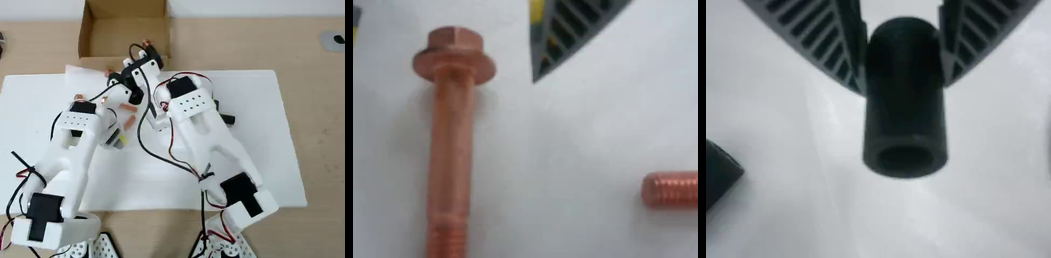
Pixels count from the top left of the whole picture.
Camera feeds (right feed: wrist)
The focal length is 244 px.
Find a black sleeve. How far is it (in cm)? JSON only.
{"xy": [905, 129], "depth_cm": 10.2}
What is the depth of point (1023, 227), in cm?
20.9
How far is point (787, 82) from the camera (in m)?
0.19
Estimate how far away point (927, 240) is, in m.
0.22
